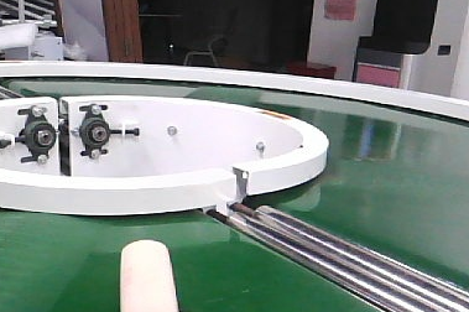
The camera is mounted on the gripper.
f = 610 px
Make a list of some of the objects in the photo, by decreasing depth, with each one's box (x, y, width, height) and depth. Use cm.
black metal valve: [78, 104, 62, 54], 118.7 cm
black metal valve: [15, 105, 43, 58], 111.3 cm

